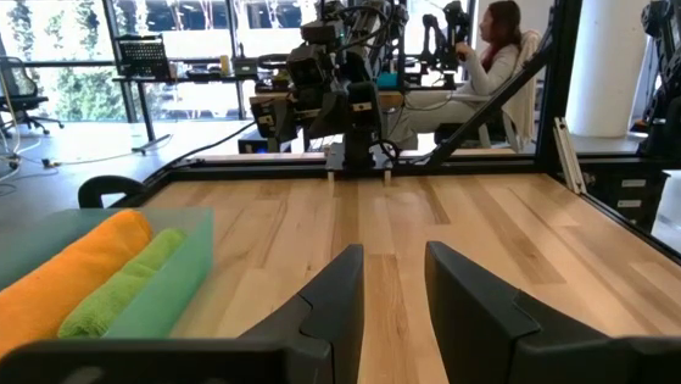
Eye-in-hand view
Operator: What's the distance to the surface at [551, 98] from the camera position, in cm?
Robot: 69.0 cm
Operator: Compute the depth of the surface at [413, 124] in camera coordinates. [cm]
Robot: 186.8 cm
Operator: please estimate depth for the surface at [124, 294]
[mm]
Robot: 325 mm
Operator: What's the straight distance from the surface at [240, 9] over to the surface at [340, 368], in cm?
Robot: 371.7 cm
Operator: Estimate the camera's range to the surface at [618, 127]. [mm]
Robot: 3176 mm
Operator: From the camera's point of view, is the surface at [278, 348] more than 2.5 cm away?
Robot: yes
